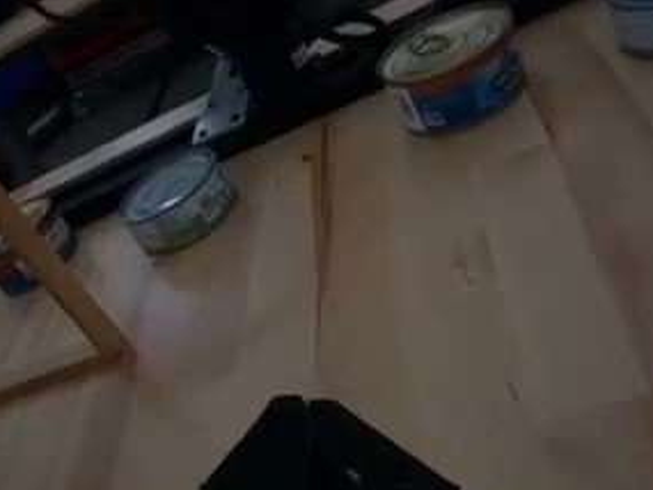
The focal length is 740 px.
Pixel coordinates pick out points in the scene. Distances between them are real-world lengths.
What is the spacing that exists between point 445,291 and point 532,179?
0.083 metres

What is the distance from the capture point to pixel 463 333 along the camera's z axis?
12.81 inches

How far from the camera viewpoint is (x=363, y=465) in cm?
8.0

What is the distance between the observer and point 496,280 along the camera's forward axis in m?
0.344

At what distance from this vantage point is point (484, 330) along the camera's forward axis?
0.321m

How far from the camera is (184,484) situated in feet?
1.069

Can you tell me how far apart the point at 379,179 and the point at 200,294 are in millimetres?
130

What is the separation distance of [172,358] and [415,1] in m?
0.398

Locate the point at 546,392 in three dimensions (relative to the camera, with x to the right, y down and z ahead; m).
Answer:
(0.081, 0.055, 0.282)

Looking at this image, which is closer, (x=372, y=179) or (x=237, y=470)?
(x=237, y=470)

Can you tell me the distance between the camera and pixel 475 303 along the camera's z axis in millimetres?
337

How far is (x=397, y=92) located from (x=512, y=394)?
0.237 metres

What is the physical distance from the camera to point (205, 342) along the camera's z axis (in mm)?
409

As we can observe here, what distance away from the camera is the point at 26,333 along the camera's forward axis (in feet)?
1.710

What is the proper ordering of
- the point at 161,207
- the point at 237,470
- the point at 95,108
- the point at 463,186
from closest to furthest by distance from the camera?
the point at 237,470 → the point at 463,186 → the point at 161,207 → the point at 95,108

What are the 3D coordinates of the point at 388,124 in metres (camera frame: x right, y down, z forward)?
(0.040, -0.081, 0.520)

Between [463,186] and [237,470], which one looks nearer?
[237,470]
